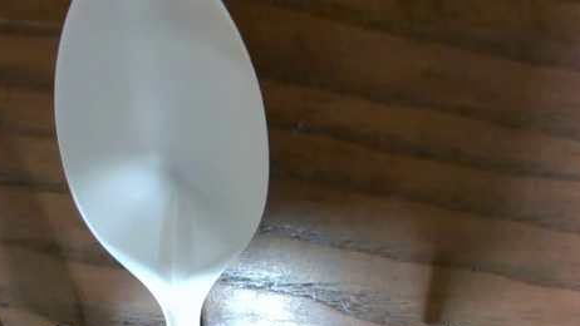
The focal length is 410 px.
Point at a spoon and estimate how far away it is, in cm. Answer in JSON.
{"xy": [162, 143], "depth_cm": 7.7}
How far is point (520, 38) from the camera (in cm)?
7.8
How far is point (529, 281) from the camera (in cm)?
9.9
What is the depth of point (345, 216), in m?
0.091
